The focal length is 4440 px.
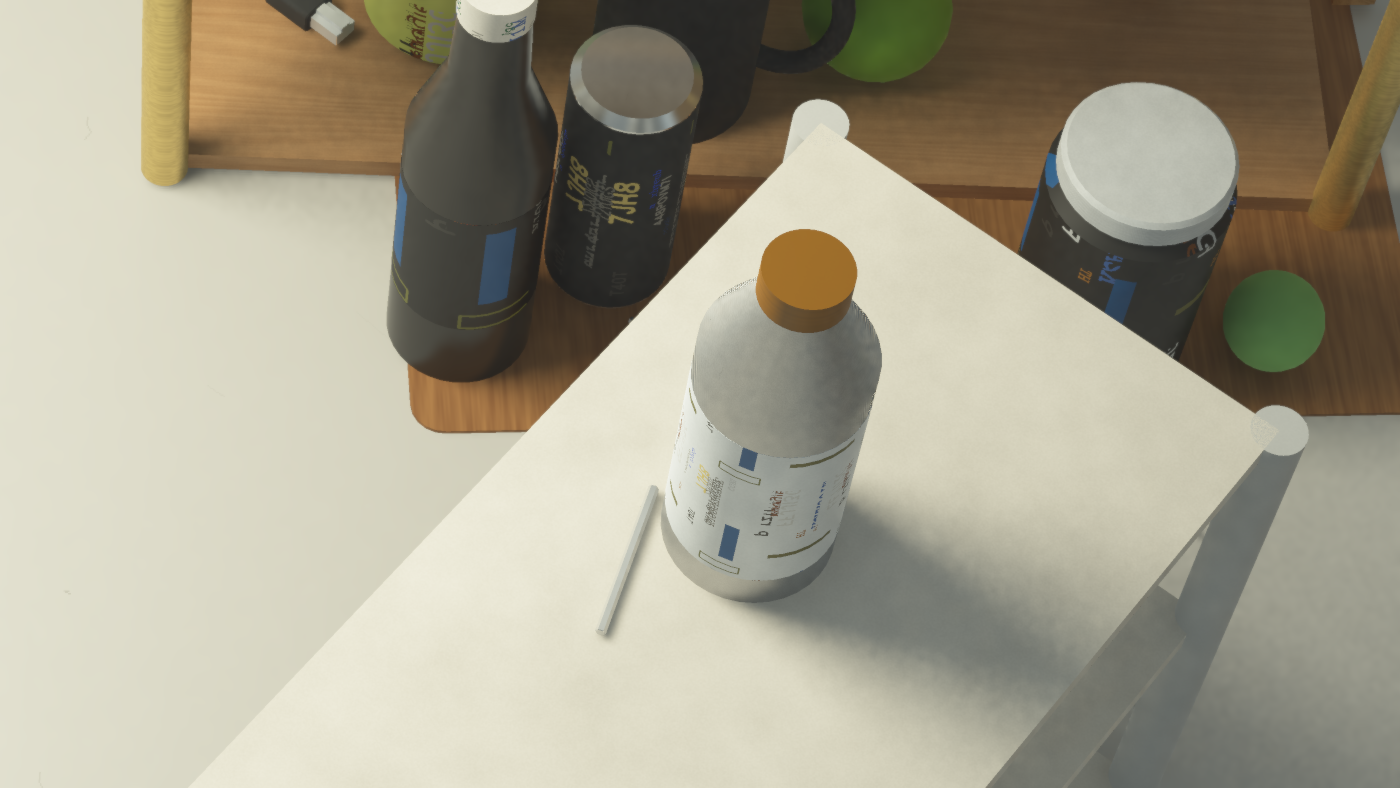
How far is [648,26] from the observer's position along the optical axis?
1832 mm

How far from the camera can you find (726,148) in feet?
6.23

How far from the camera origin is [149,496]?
5.868 ft

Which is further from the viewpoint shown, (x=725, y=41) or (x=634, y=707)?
(x=725, y=41)

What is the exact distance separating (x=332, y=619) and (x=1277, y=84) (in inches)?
19.44

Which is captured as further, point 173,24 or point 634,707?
point 173,24

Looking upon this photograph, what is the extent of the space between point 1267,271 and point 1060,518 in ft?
1.26

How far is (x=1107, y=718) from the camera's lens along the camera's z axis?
162.2 centimetres

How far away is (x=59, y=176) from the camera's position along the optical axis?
1866mm

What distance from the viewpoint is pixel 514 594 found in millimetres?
1471

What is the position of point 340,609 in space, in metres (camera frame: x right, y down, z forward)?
(-0.143, 0.086, 1.771)

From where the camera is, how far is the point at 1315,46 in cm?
197.6

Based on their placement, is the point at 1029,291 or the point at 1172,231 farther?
the point at 1172,231

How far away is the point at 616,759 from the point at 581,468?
111 millimetres

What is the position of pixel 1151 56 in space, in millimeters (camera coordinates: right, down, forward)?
(198, -148, 1951)

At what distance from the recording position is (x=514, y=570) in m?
1.48

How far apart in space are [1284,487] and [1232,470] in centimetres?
3.6
